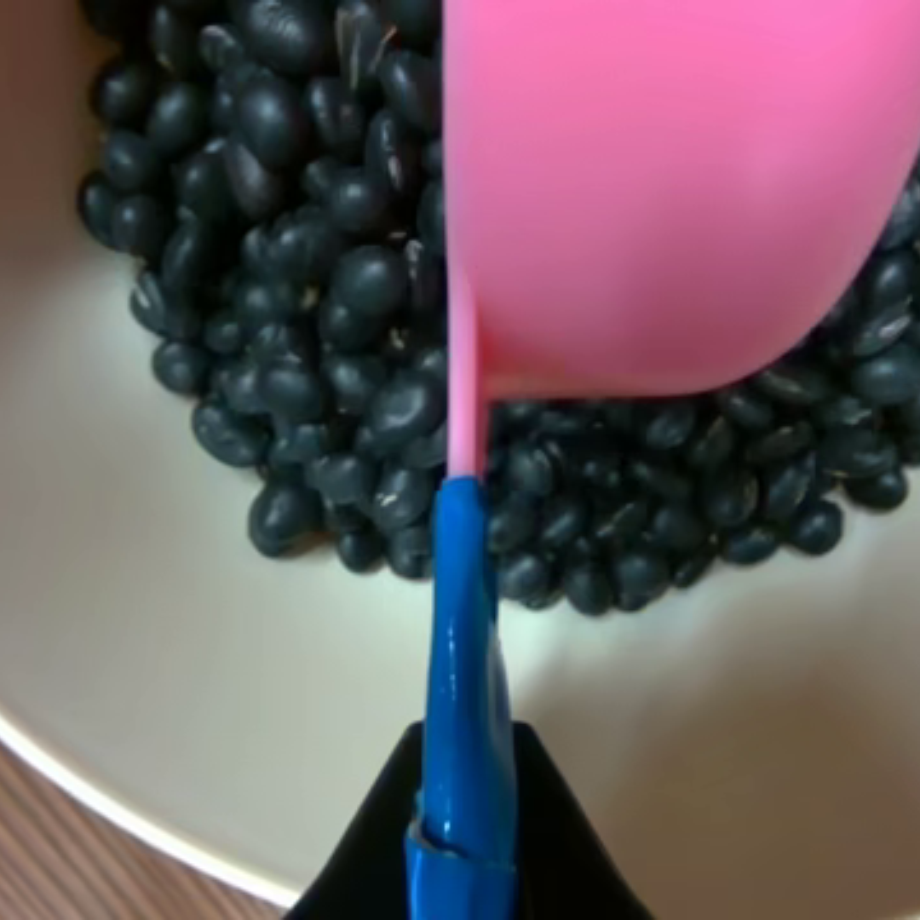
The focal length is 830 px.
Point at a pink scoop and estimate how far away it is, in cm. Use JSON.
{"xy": [683, 131], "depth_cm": 7.7}
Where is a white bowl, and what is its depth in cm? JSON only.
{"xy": [895, 724], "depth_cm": 10.9}
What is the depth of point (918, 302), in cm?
11.4
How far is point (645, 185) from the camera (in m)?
0.079
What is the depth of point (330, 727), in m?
0.120
